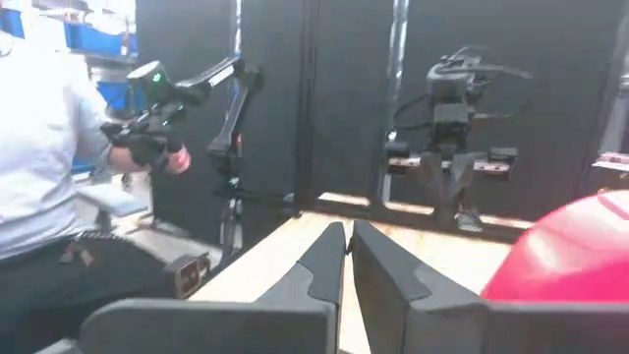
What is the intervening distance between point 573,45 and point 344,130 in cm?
57.7

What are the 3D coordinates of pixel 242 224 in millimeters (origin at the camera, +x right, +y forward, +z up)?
(-488, 2092, -297)

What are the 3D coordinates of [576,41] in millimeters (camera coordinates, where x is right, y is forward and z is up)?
(615, 745, 326)

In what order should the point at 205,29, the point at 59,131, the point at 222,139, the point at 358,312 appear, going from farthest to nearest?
the point at 205,29 → the point at 222,139 → the point at 59,131 → the point at 358,312

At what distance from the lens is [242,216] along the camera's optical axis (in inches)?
82.39

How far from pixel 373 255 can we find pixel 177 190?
2457 mm

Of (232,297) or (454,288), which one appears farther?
(232,297)

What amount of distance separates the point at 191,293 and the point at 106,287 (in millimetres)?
304

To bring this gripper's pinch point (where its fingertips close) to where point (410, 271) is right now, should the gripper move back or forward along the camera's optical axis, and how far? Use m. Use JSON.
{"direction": "back", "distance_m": 0.040}

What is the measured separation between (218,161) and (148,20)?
141.3cm

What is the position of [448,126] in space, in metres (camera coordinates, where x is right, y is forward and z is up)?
(0.190, 0.454, 0.076)

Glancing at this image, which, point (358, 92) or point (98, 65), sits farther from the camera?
point (98, 65)

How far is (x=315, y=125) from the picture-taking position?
835mm

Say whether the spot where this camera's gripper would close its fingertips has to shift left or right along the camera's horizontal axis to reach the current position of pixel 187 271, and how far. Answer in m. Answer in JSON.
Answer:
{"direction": "left", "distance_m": 0.196}

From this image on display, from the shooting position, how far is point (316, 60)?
0.755 m

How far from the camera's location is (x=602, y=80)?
0.735 m

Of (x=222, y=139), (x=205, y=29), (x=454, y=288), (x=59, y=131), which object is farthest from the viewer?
(x=205, y=29)

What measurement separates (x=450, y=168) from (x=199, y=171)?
6.486 ft

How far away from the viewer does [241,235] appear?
209.9 cm

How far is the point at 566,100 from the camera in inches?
30.11

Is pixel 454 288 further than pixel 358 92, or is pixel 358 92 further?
pixel 358 92

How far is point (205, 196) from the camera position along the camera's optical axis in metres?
2.191

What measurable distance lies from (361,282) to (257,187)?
950 millimetres

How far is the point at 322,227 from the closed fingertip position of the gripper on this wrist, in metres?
0.647

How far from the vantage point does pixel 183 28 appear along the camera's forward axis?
171.3 cm

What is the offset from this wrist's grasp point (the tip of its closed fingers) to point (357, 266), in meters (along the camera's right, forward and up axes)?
(0.001, -0.017, -0.007)

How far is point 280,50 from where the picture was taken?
1.002m
